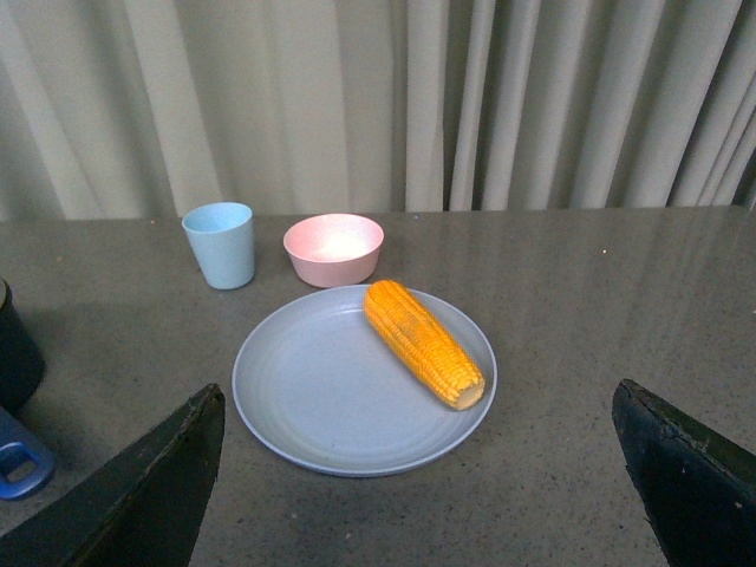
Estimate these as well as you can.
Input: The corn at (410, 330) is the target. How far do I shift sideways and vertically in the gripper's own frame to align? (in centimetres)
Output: 2.0 right and 17.2 down
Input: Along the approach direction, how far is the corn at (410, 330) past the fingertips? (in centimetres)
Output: 26.9
